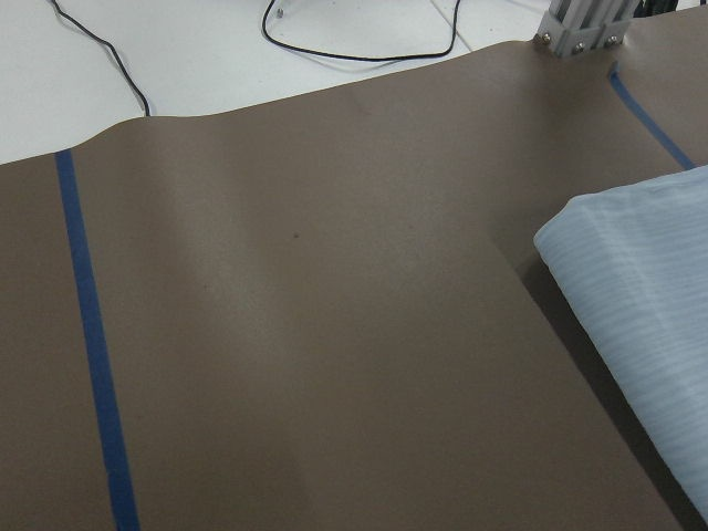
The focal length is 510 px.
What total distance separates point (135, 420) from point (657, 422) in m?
0.256

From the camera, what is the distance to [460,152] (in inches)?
13.96

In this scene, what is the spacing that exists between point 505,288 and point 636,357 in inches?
3.02

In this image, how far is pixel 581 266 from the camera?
0.287 meters

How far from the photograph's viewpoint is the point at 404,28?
0.597 metres

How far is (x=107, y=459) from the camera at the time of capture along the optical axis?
24.0 cm

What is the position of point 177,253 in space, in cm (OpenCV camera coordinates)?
(-10.3, -0.9, 29.9)

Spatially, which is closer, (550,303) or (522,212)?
(550,303)

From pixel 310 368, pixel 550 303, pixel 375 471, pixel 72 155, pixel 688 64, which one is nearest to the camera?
pixel 375 471

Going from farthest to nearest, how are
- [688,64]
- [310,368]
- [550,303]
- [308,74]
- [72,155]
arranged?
[308,74] > [688,64] > [72,155] > [550,303] > [310,368]

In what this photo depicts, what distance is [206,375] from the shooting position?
0.864 ft

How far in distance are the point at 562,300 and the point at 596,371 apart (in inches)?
1.74

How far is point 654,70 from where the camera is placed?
0.414 m

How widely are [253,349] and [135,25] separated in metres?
0.471

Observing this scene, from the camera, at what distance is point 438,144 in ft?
1.171

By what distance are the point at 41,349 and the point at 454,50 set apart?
50.8 cm

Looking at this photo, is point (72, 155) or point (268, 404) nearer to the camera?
point (268, 404)

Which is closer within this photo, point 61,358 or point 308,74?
point 61,358

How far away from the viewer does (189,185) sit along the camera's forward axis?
32.5cm

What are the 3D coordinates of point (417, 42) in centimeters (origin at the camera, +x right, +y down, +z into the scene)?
(7.2, -25.7, 58.5)

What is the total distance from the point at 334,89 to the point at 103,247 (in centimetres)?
19.5

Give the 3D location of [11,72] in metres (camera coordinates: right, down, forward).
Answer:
(-0.349, -0.200, 0.520)

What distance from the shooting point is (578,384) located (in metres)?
0.276
